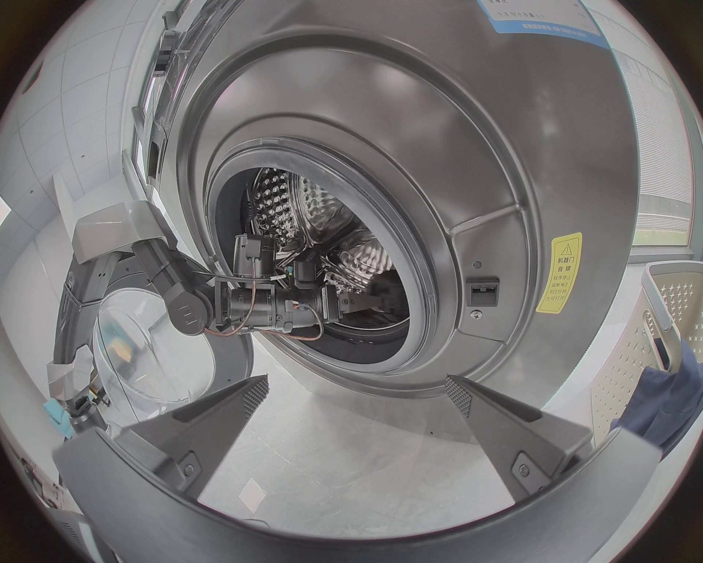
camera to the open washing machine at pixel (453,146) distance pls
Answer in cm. About 7.3 cm
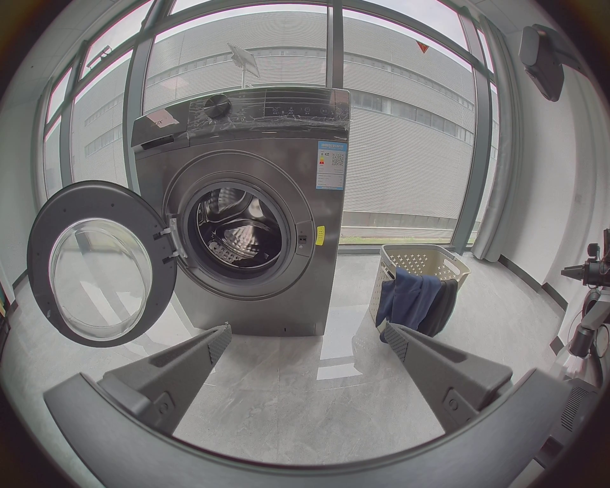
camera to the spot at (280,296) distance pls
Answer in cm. About 53.0 cm
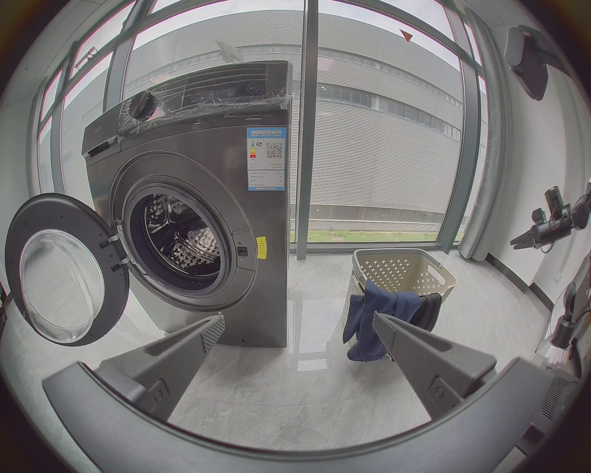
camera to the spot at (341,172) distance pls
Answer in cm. About 103.7 cm
